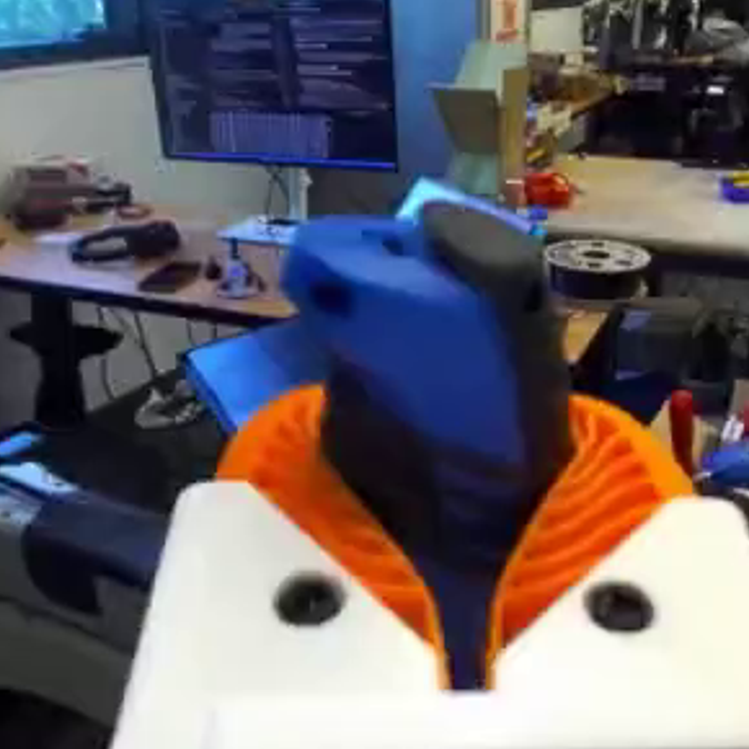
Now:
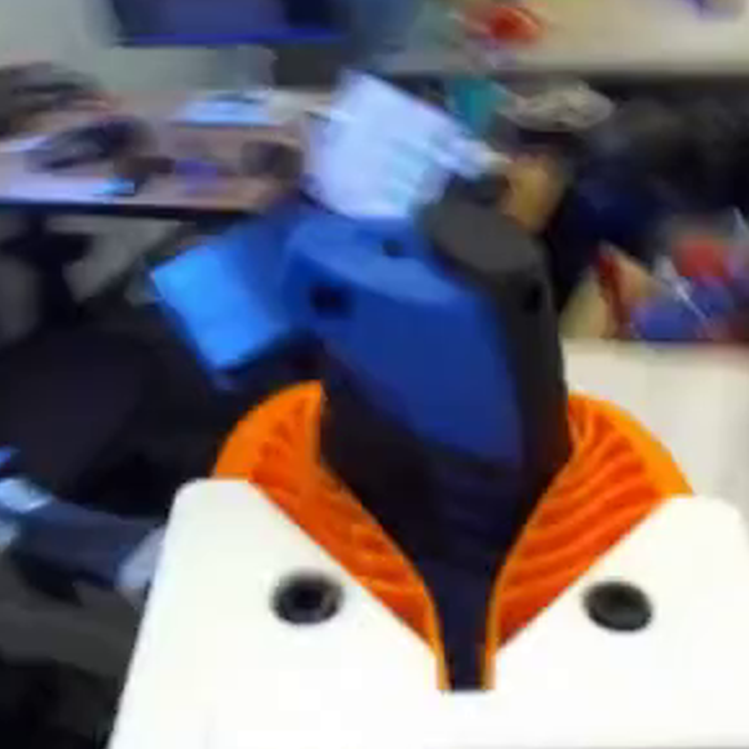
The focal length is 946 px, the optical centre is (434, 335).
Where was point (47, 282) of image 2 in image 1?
[66, 376]
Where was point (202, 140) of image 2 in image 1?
[244, 254]
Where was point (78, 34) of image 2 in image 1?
[131, 151]
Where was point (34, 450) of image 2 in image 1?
hidden
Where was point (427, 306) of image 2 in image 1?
moved
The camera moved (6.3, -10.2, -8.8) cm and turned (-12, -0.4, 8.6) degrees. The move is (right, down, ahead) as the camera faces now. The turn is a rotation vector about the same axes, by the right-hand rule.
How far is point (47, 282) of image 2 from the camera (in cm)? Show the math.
Match in image 1: (66, 376)
Lens distortion: small
Without the rotation = (66, 376) rotated by (12, 0.4, -8.6) degrees = (66, 232)
Parallax in y = 232 - 282 = -50 px
Pixels from centre = 232 - 335 = -103 px
Depth = (focal length * move down - pixels from centre * move ahead) / parallax = (946 * (-10.2) - (-103) * (-8.8)) / (-50) = (-9649.2 - 906.4) / (-50) = -10555.6 / (-50) = 211.1 cm
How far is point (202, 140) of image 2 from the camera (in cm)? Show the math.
Match in image 1: (244, 254)
Lens distortion: small
Without the rotation = (244, 254) rotated by (12, 0.4, -8.6) degrees = (218, 79)
Parallax in y = 79 - 140 = -61 px
Pixels from centre = 79 - 335 = -256 px
Depth = (focal length * move down - pixels from centre * move ahead) / parallax = (946 * (-10.2) - (-256) * (-8.8)) / (-61) = (-9649.2 - 2252.8) / (-61) = -11902 / (-61) = 195.1 cm
